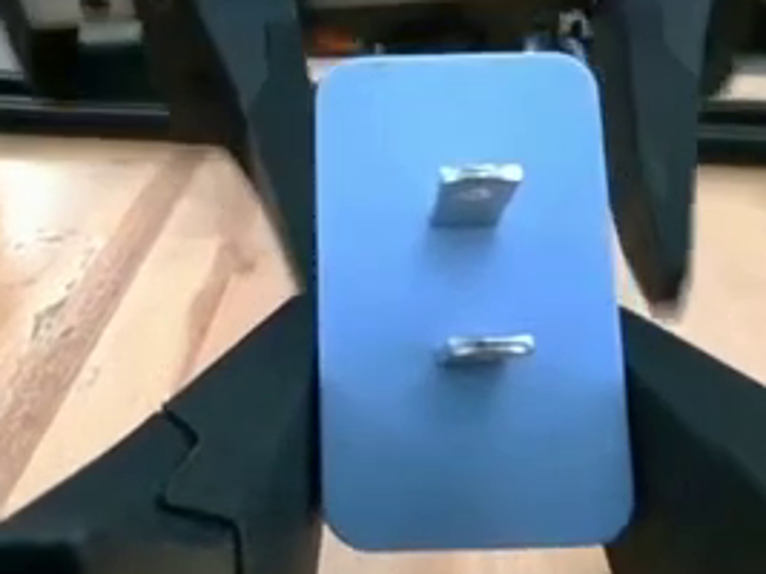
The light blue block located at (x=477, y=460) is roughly 0.028 m across.
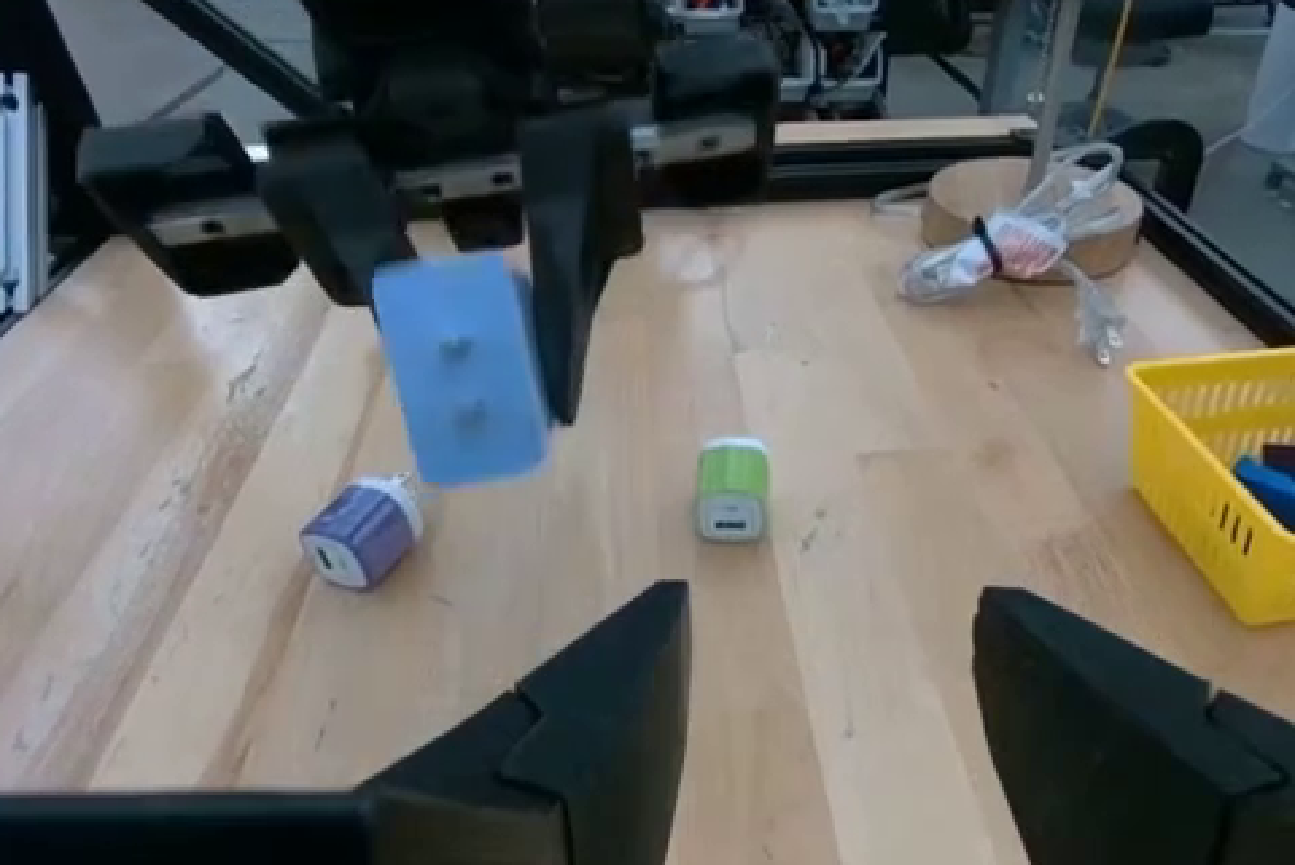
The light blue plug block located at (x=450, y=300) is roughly 0.029 m across.
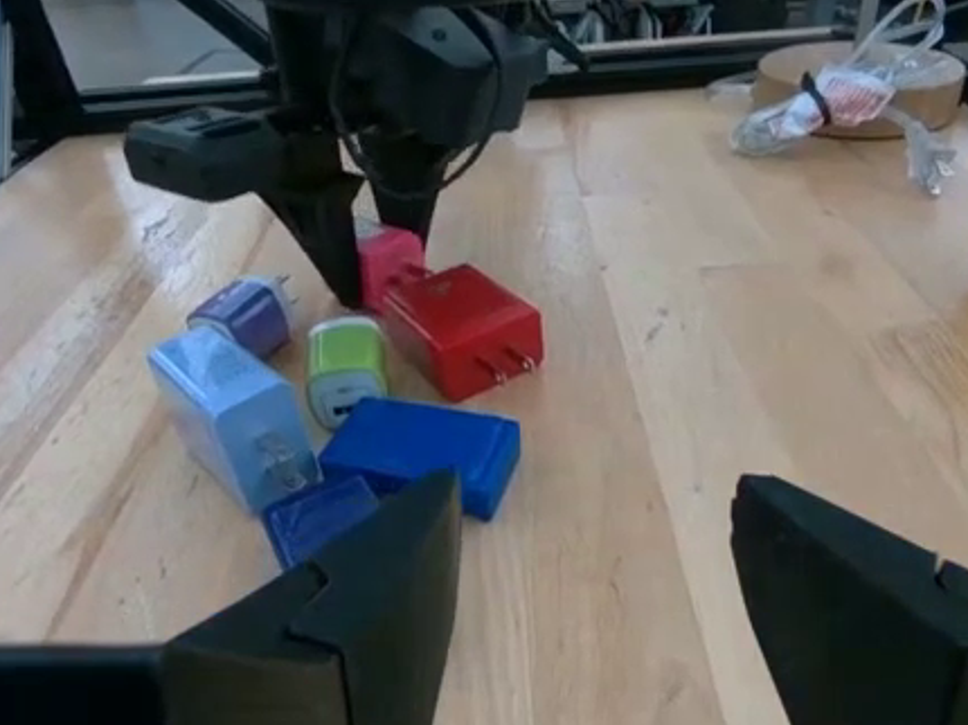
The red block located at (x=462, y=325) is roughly 0.055 m across.
